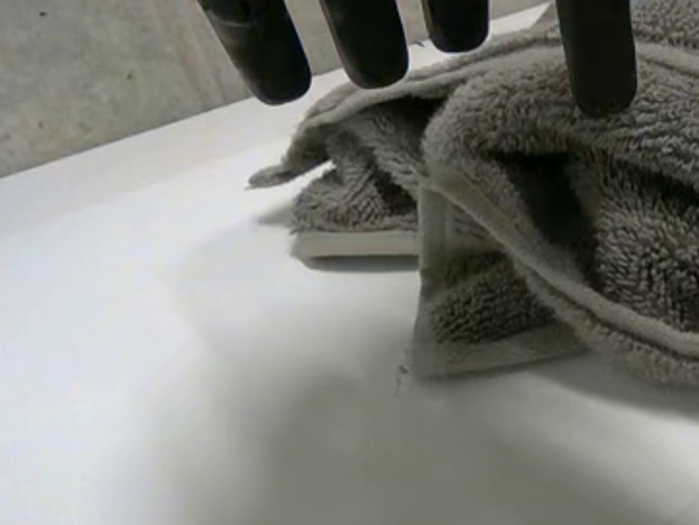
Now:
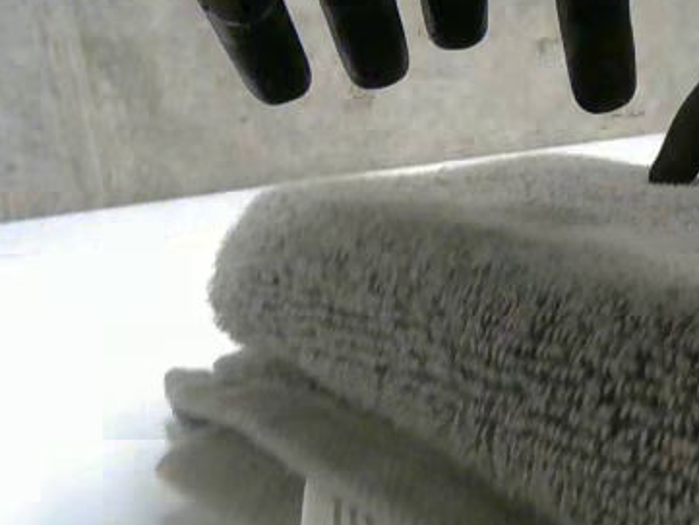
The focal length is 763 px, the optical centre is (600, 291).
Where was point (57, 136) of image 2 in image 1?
[163, 38]
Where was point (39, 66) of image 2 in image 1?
out of view
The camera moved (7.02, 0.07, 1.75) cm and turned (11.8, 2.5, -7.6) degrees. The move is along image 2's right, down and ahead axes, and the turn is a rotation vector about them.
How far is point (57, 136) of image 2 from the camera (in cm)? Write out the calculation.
Same point in image 1: (163, 38)
Lens distortion: too large to triangulate
Estimated depth ≈ 53.0 cm
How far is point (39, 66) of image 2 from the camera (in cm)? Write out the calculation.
Same point in image 1: out of view, so can't triangulate
Estimated depth ≈ 51.6 cm
